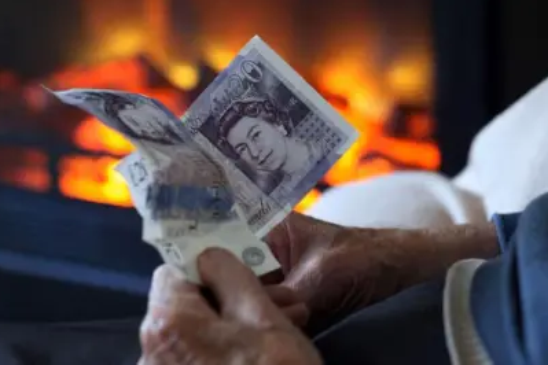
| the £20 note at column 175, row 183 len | 0.135 meters |
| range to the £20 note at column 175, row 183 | 0.915 meters |
